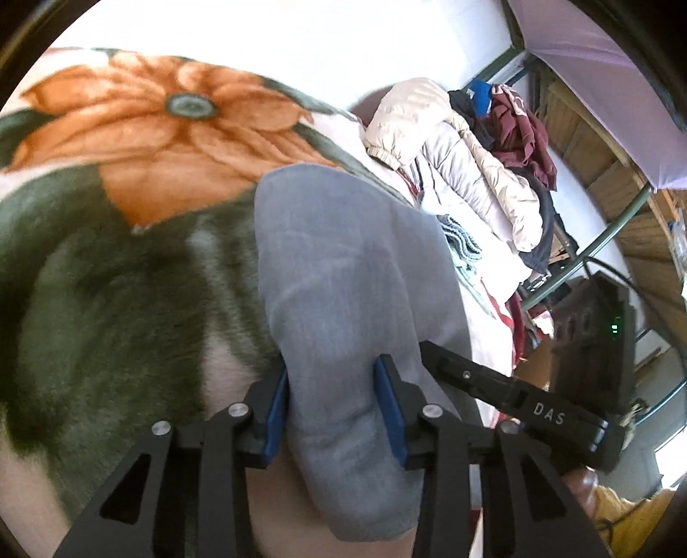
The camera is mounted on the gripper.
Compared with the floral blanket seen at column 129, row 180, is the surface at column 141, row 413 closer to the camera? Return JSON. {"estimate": true}
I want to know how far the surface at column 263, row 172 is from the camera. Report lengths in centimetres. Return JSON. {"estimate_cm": 21.8}
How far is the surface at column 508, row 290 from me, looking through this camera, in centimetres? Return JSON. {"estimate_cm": 63.5}
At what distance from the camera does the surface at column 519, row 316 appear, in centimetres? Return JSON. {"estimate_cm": 64.2}
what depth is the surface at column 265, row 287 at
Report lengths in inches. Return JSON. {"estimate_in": 4.7}
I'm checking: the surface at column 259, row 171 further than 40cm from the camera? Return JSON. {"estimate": false}
